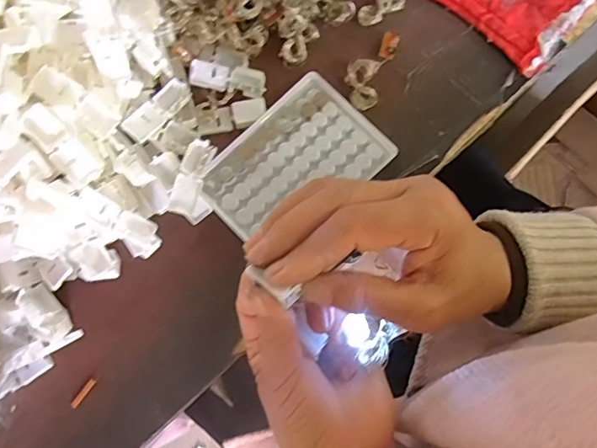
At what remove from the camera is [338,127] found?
37.6cm

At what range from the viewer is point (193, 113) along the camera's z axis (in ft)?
1.260

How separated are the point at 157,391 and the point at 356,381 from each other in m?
0.167

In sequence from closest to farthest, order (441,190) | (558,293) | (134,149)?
(441,190) → (558,293) → (134,149)

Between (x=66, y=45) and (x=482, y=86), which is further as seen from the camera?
(x=482, y=86)

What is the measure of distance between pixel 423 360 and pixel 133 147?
27.2 centimetres

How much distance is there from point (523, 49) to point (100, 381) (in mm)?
408

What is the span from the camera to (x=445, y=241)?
22.6 centimetres

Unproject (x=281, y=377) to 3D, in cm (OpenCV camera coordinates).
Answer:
(-0.8, 7.7, 24.7)

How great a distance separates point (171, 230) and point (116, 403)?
0.131 m

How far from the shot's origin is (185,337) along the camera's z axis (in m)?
0.353

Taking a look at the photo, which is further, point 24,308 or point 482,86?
point 482,86

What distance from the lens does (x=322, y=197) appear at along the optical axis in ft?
0.769

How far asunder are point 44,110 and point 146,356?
0.179m

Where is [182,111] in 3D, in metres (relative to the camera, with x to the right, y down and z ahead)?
(-0.090, -0.088, 0.384)

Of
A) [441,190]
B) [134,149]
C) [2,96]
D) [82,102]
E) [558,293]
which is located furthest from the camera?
[134,149]

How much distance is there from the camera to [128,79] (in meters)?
0.354

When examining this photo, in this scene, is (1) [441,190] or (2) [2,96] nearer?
(1) [441,190]

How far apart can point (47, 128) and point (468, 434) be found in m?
0.302

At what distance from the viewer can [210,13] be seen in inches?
14.37

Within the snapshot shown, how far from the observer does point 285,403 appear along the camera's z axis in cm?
24.7

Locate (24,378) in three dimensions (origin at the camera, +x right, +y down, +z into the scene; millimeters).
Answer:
(-197, 111, 357)

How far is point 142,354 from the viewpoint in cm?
35.3
